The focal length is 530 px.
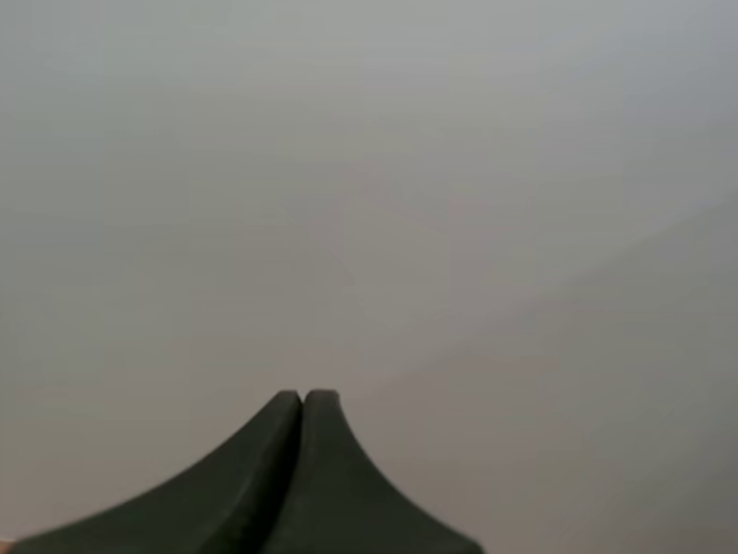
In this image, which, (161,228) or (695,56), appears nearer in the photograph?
(695,56)

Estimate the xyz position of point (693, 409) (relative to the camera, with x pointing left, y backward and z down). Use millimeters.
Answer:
(-296, -478, 121)

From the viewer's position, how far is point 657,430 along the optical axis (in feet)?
1.621

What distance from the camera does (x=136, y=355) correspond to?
519 millimetres

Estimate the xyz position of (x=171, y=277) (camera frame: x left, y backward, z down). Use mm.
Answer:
(177, -467, 0)

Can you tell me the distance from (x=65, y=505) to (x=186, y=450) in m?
0.217

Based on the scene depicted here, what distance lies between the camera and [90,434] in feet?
1.914

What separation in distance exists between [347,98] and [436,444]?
1.139ft

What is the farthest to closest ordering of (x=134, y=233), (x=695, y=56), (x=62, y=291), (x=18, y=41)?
(x=62, y=291) > (x=134, y=233) > (x=18, y=41) > (x=695, y=56)

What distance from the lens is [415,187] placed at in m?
0.408

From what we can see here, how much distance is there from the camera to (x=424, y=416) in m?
0.516

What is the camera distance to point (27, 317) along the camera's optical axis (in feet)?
1.673

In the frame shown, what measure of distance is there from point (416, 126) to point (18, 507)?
689mm

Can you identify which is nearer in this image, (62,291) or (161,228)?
(161,228)

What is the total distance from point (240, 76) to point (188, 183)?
98 mm

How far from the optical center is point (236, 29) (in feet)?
1.195

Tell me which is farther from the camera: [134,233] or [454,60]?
[134,233]

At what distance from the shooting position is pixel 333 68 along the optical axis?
37.1 centimetres

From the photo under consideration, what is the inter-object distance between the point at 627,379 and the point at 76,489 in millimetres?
632

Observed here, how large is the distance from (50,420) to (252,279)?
1.055 ft

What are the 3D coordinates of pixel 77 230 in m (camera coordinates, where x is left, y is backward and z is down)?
(0.255, -0.455, -0.040)

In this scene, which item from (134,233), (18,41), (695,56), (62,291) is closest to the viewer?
(695,56)

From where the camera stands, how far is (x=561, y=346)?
46.1 centimetres
